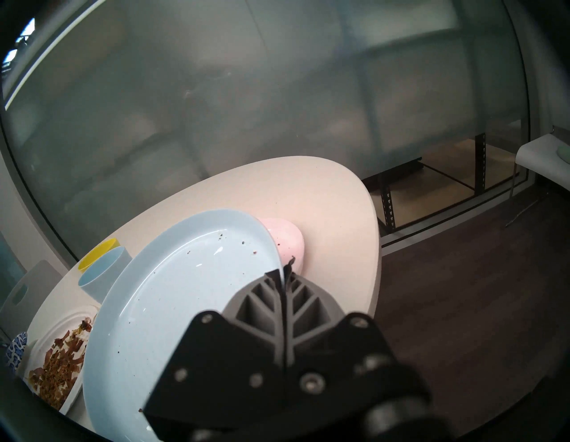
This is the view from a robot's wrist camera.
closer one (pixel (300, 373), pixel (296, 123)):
pixel (300, 373)
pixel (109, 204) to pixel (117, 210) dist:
4.7 cm
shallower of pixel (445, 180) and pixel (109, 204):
pixel (109, 204)
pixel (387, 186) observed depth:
112.4 cm
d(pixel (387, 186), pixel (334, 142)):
45.6 cm
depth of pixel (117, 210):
94.6 cm
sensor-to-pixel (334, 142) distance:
86.7 cm
